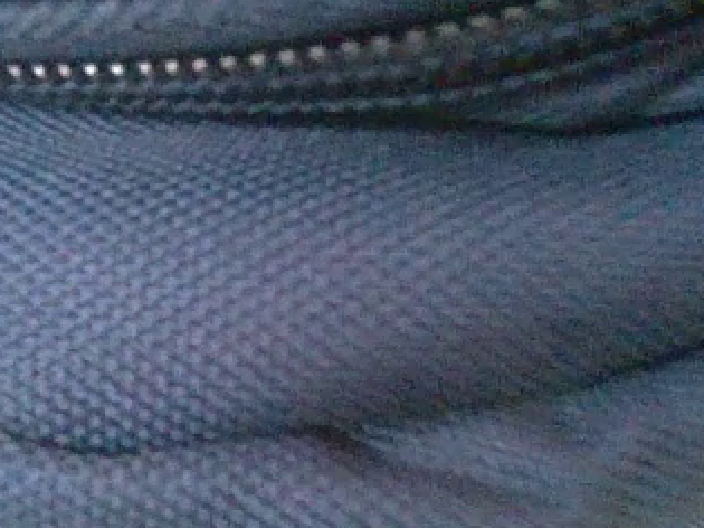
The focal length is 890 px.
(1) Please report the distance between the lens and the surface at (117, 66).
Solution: 6.4 cm.
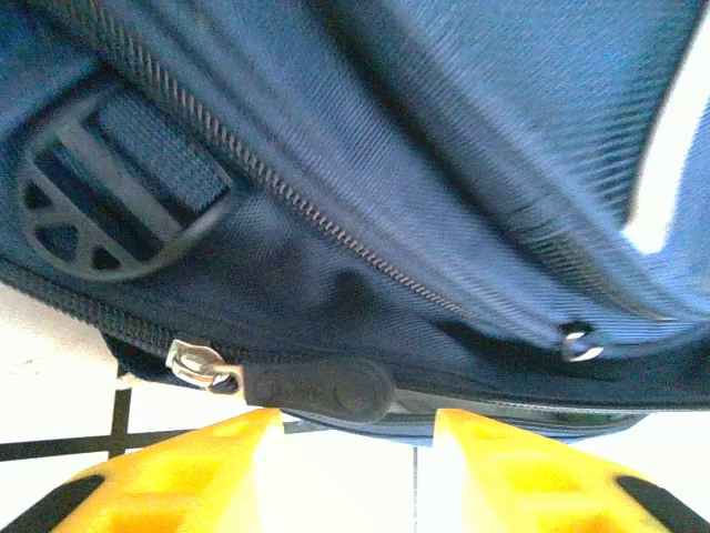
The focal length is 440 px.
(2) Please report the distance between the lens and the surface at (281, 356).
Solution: 9.7 cm.
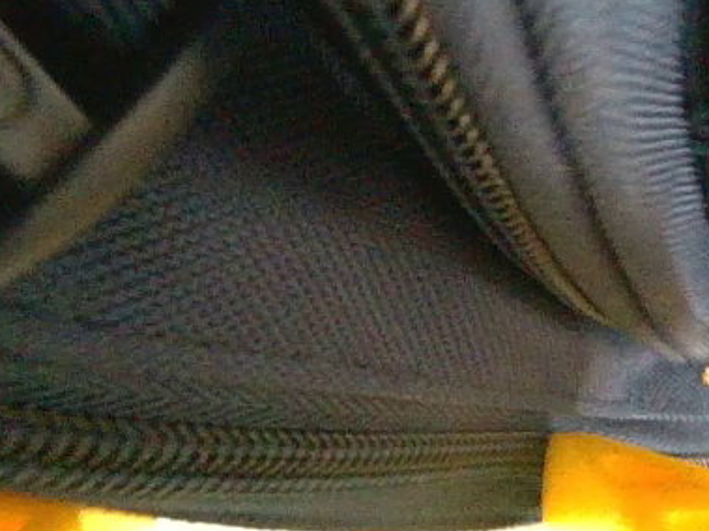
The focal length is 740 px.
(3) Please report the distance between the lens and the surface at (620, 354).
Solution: 9.8 cm.
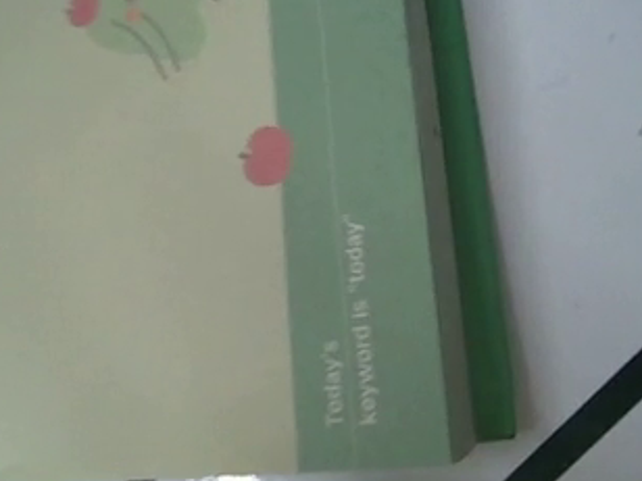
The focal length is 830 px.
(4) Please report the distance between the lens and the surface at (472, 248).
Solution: 10.5 cm.
